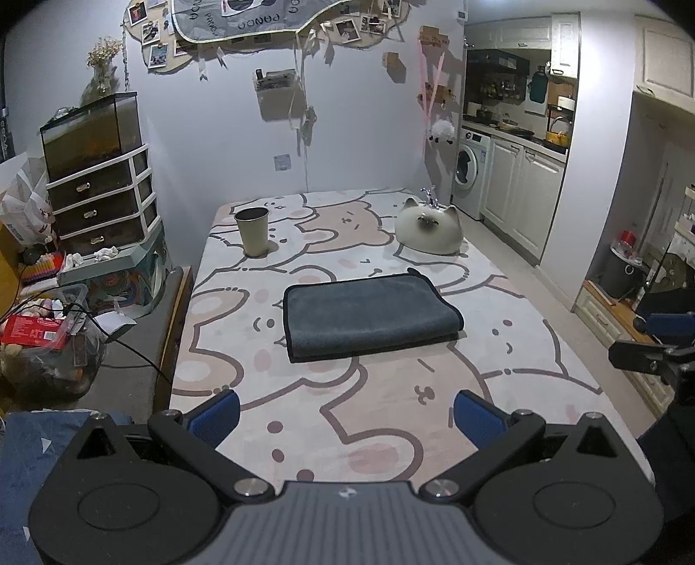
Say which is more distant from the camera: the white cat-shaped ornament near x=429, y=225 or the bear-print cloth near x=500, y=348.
The white cat-shaped ornament

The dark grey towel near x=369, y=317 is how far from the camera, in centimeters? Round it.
57 cm

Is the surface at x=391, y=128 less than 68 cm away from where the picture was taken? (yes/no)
No

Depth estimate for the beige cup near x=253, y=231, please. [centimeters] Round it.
72 cm

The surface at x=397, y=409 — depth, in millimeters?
439 mm

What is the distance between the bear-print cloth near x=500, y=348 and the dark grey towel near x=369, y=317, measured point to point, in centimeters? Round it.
24 cm

